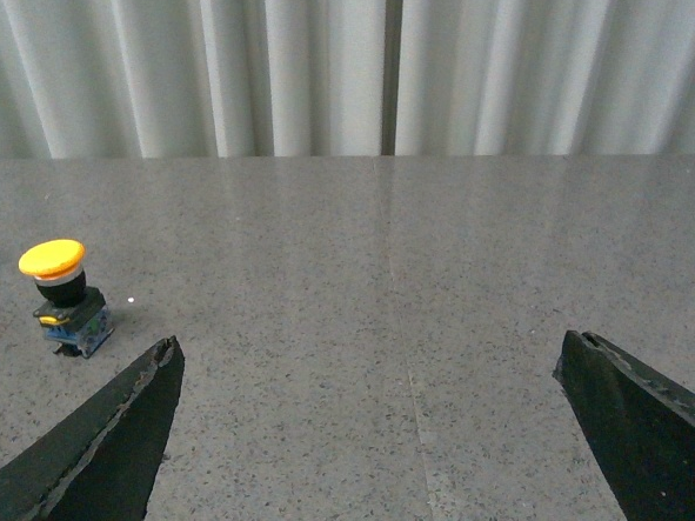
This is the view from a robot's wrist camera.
Give the lateral move that would center the gripper on the yellow cap near (x=53, y=259). [millimetres]
Answer: 177 millimeters left
Depth of the yellow cap near (x=53, y=259) from the viewer in millimetres?
Answer: 295 millimeters
